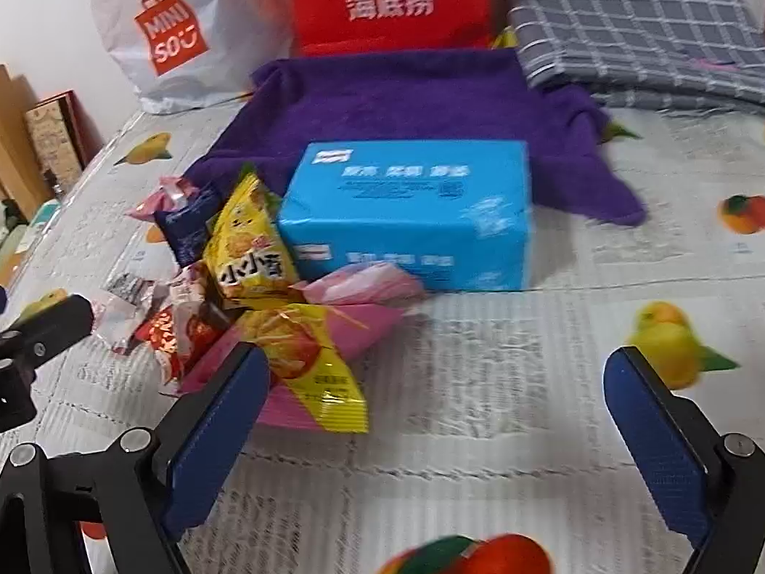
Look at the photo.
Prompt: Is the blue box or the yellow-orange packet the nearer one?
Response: That's the yellow-orange packet.

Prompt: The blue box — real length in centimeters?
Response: It's about 15 cm long.

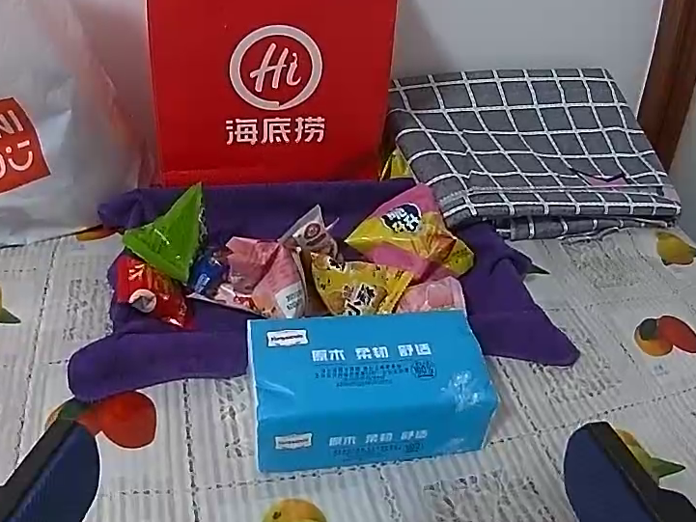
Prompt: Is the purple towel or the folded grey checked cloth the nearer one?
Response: That's the purple towel.

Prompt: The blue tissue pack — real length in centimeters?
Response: It's about 15 cm long.

